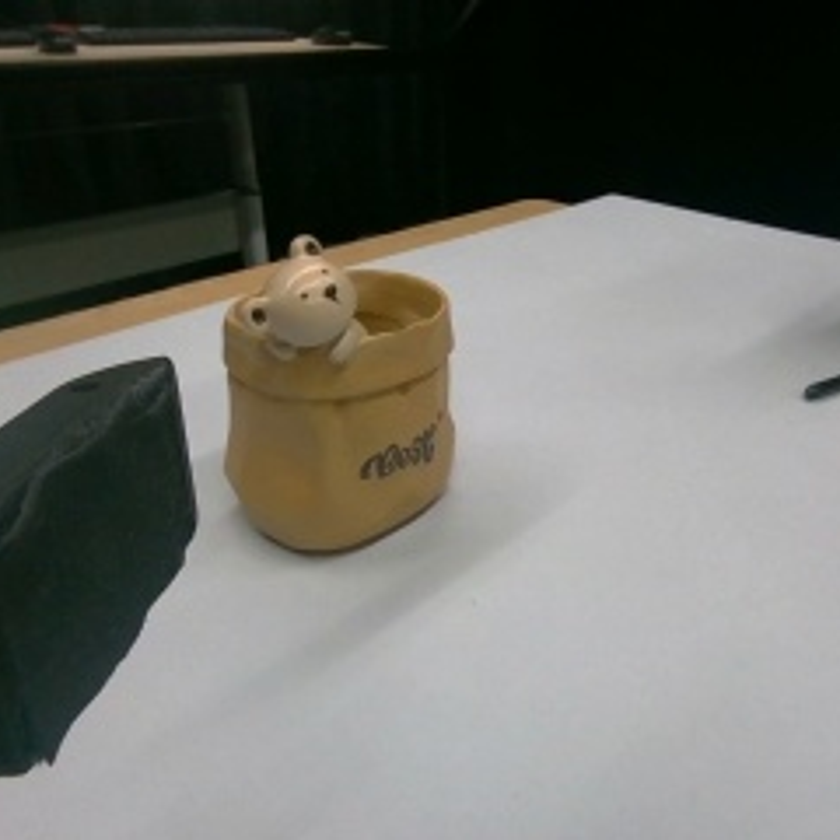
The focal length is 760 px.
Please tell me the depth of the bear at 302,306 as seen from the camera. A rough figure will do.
22 cm
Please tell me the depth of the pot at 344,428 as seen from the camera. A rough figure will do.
25 cm
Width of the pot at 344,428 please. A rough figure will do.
7 cm
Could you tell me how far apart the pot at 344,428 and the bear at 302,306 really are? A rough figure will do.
5 cm
